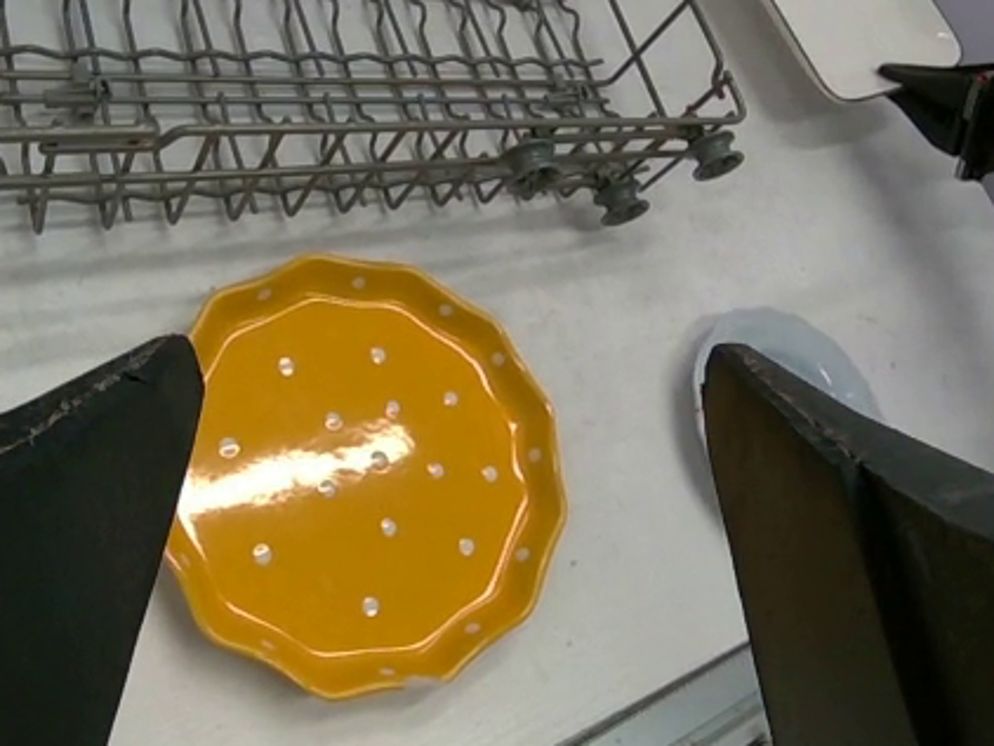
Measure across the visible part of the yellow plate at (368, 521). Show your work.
Real size ≈ 19.2 cm
Opposite edges: (347, 695), (395, 267)
Apparent size = √((395 − 347)² + (695 − 267)²) = 431 px
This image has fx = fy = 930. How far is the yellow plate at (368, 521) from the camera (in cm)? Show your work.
Distance from the camera = focal length × real size / apparent size = 930 × 19.2 / 431 = 41.4 cm
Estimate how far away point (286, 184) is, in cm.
47.0
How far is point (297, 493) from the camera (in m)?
0.400
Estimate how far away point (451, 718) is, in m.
0.396
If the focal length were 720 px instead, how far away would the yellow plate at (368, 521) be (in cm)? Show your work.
Distance from the camera = focal length × real size / apparent size = 720 × 19.2 / 431 = 32.1 cm
